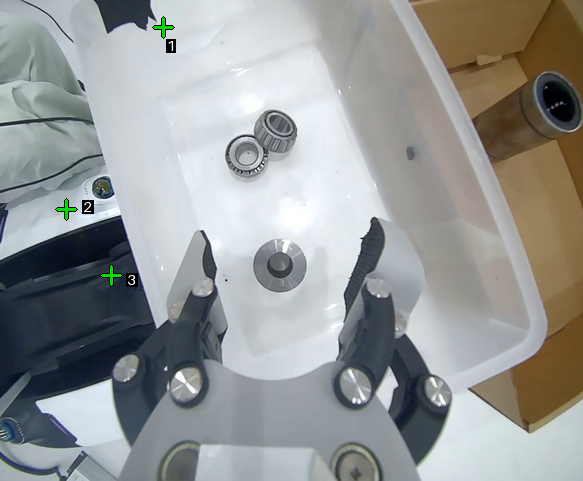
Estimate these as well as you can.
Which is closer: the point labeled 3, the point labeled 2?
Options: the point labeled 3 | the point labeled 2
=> the point labeled 2
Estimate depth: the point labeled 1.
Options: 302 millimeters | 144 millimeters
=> 144 millimeters
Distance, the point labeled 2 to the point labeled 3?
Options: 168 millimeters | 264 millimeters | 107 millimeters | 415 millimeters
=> 168 millimeters
